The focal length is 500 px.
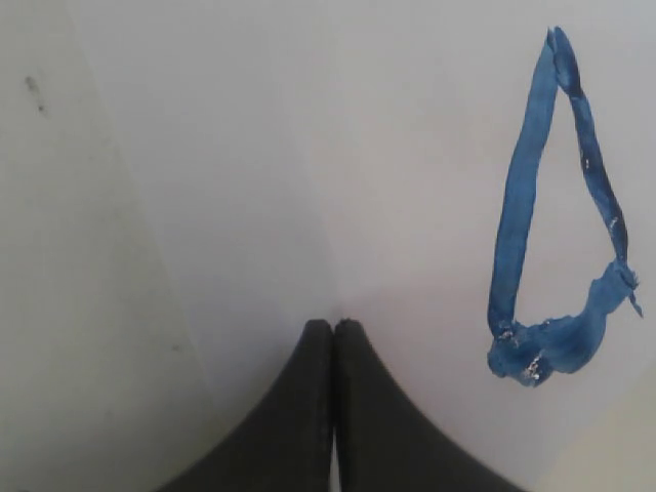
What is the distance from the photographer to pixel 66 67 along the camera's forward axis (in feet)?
0.350

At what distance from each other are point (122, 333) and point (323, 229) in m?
0.055

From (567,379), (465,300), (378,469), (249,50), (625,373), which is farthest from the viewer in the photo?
(625,373)

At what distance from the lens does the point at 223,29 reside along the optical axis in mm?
126

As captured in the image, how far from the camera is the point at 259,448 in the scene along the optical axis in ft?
0.223

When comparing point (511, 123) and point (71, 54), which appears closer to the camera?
point (71, 54)

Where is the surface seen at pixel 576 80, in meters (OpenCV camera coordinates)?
(0.098, -0.056, 0.199)

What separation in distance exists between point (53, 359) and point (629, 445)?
0.211 meters

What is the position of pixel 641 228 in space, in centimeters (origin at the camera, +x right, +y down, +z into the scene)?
(13.5, 0.2, 21.9)

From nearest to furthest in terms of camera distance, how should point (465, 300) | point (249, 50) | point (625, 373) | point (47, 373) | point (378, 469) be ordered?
point (378, 469) < point (47, 373) < point (249, 50) < point (465, 300) < point (625, 373)

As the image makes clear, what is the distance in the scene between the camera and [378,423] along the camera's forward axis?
0.075m

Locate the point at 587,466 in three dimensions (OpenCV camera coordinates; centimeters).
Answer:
(9.6, 8.9, 18.6)

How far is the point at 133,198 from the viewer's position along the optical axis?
111 mm

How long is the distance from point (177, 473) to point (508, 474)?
4.26 inches

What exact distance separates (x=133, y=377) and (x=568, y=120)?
0.175 meters

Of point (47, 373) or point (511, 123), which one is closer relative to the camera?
point (47, 373)

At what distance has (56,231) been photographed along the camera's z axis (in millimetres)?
103

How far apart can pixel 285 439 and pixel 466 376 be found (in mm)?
101

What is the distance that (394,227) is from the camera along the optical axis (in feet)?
0.483

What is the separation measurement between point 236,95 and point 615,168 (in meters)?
0.167

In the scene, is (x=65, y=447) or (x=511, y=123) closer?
(x=65, y=447)

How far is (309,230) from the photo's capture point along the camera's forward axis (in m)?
0.133

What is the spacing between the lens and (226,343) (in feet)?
0.389
